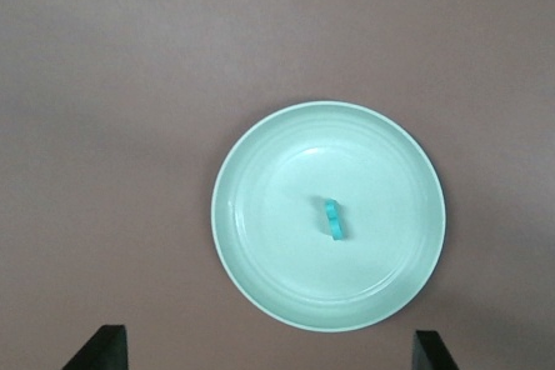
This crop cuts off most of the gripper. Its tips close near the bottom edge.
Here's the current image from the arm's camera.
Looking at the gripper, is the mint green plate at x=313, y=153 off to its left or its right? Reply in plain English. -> The lateral correction needed for the mint green plate is to the right.
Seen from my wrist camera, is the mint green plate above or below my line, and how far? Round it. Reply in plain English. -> The gripper's vertical error to the mint green plate, expressed in its own frame, is 5 cm up.
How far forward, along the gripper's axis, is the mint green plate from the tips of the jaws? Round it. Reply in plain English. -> Looking down the gripper's axis, the fingertips are behind the mint green plate by 27 cm.
